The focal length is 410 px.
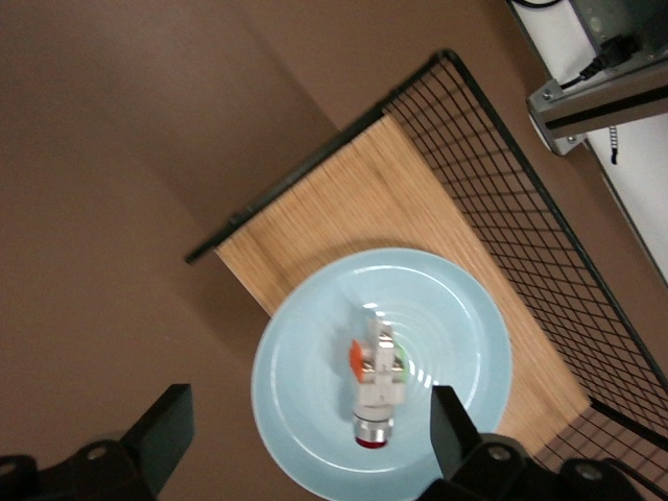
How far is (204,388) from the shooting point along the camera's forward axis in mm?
432

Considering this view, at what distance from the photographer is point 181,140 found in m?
0.402

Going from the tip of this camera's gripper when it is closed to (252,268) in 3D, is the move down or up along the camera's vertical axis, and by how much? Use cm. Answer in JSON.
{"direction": "up", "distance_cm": 5.3}

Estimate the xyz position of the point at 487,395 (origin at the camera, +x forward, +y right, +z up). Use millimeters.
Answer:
(301, 112, -105)

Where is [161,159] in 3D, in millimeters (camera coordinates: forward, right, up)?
(401, -175, 95)

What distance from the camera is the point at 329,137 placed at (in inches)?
16.87

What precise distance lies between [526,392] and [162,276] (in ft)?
1.163

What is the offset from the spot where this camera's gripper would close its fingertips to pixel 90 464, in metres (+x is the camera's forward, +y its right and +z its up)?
(-0.065, -0.051, 0.010)

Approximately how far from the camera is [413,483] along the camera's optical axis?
0.293m

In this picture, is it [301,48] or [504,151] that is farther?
[301,48]

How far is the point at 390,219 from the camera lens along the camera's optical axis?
0.287 metres

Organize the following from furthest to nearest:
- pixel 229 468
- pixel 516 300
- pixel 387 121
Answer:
pixel 229 468 > pixel 516 300 > pixel 387 121

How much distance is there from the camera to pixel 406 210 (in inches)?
11.34

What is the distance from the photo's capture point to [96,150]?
15.33 inches

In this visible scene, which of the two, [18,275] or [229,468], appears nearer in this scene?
[18,275]

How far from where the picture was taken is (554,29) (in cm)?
46.7

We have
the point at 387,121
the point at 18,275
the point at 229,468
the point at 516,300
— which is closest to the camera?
the point at 387,121

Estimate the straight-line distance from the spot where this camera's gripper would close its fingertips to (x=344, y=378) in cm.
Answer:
12.5

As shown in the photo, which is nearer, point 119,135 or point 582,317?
point 582,317

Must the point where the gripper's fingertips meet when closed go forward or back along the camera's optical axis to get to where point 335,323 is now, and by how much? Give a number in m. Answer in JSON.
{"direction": "forward", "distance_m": 0.117}

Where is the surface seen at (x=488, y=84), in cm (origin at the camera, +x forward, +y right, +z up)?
(45.3, 17.1, 19.3)

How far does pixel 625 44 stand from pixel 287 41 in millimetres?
382

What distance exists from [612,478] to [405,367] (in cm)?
20.6

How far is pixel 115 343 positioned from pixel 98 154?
19.0 centimetres

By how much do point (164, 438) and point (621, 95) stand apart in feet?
1.453

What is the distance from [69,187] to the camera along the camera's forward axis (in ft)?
1.274

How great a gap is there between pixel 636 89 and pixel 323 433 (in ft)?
1.276
